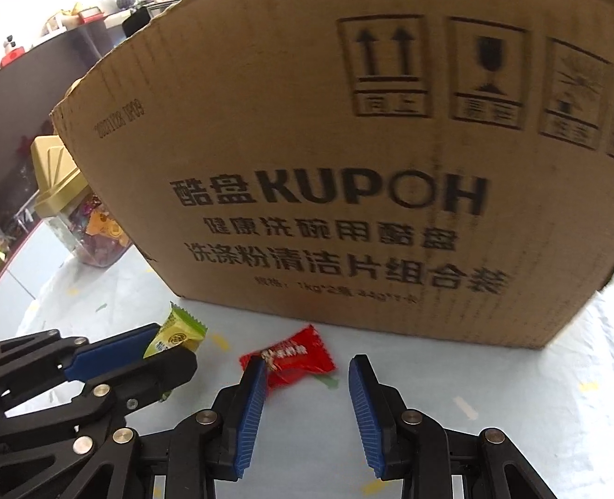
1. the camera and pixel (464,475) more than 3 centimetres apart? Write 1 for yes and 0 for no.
1
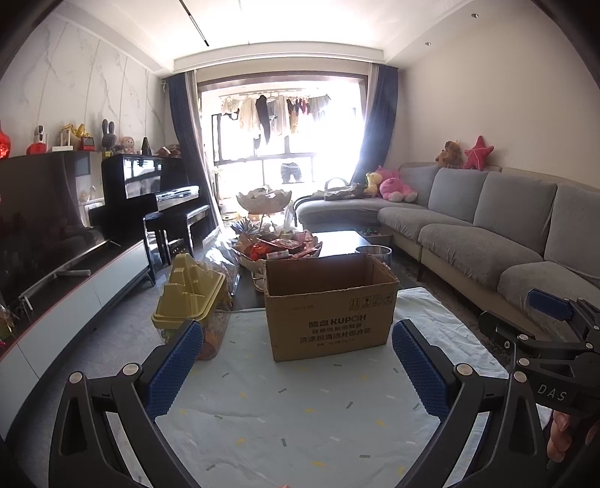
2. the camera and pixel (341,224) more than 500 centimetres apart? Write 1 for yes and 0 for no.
0
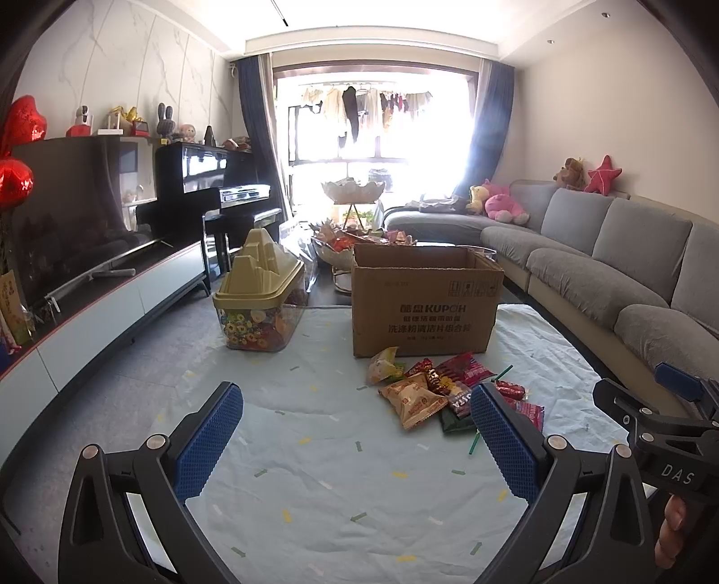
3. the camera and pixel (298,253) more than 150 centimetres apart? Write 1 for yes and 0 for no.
0
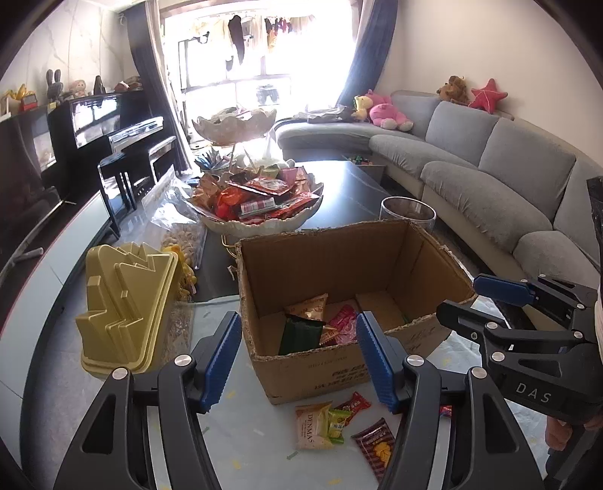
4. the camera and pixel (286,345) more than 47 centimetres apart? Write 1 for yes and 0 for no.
0
